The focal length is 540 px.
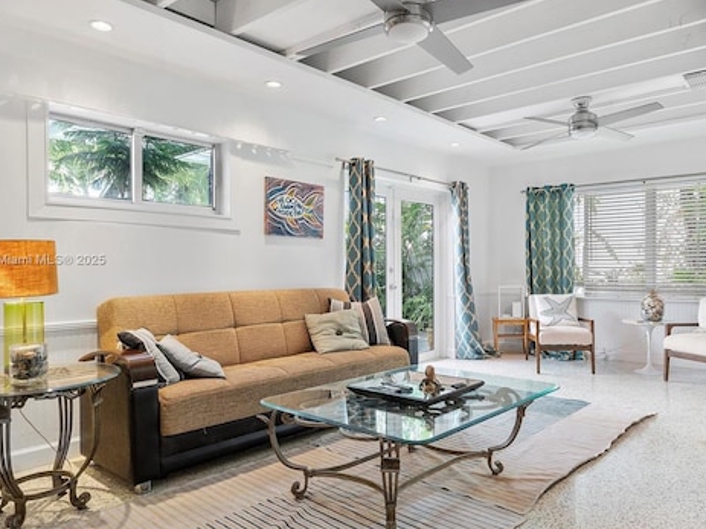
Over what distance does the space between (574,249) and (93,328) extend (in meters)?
5.25

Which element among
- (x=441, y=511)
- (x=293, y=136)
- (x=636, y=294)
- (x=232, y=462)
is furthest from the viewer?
(x=636, y=294)

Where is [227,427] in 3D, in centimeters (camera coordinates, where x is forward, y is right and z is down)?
(315, -70, 93)

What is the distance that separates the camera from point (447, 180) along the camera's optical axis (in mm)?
6481

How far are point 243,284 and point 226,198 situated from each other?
2.25ft

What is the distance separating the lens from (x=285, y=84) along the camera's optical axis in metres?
4.13

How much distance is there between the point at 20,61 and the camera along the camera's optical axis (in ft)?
10.8

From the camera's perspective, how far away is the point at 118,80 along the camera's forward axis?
12.0 ft

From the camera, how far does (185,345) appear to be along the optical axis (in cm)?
363

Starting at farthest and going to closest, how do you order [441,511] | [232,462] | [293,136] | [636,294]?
[636,294]
[293,136]
[232,462]
[441,511]

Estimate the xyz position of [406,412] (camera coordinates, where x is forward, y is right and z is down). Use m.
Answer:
(2.54, 0.26, 0.70)

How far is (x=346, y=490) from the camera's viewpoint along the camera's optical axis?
9.10 feet

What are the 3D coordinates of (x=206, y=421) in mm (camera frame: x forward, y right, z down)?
(3054, -796, 864)

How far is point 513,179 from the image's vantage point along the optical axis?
7.02m

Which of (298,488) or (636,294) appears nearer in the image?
(298,488)

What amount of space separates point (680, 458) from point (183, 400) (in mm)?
2849

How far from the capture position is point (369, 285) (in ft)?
16.7

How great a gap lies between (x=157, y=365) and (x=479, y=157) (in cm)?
487

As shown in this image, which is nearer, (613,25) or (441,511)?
(441,511)

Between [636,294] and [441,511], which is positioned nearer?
[441,511]

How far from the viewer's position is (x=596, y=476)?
111 inches

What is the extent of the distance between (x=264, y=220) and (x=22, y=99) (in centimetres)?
182

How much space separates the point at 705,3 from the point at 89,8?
11.2 ft
